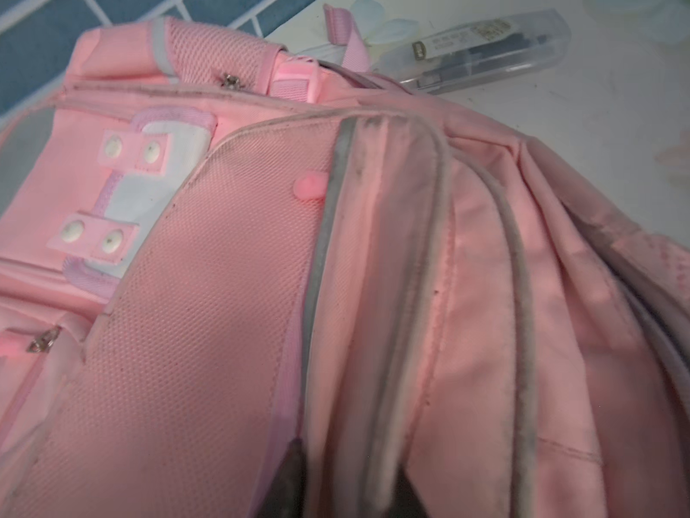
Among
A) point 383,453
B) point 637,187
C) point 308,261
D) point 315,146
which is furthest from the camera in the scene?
point 637,187

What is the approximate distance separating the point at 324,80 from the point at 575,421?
21.5 cm

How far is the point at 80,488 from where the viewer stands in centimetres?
9.9

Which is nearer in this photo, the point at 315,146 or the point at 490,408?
the point at 490,408

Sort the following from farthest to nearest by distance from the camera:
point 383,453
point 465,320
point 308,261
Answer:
1. point 308,261
2. point 465,320
3. point 383,453

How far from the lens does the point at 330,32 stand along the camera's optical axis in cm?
29.6

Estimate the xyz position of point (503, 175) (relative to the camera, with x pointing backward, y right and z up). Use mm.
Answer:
(-153, 80, 39)

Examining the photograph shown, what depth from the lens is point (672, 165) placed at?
181 mm

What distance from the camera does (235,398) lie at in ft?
0.360

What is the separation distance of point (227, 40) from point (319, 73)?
70mm

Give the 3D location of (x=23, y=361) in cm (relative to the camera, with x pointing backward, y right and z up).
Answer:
(-14.4, -17.0, -5.0)

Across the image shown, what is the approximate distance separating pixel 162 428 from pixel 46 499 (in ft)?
0.161

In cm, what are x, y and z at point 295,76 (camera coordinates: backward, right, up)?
(-20.1, -3.4, 11.2)

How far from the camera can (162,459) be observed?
0.100 meters

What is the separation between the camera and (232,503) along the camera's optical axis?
94mm

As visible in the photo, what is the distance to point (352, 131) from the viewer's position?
14.9 cm

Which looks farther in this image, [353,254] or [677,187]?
[677,187]

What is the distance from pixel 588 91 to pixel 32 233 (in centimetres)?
37.8

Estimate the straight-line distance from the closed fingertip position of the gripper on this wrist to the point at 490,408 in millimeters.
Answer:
52

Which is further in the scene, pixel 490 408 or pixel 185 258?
pixel 185 258

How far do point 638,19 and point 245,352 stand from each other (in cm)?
34.3

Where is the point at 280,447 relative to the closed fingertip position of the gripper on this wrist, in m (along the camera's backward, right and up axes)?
(-0.011, -0.020, -0.006)

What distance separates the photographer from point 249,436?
10.3cm

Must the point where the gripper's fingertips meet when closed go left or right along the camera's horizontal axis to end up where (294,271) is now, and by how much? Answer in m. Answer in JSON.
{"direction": "left", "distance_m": 0.019}

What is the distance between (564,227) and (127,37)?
311mm

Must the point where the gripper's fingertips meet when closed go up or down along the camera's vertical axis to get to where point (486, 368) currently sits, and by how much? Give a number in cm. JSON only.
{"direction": "up", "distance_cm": 2.4}

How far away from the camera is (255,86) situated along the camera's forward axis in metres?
0.205
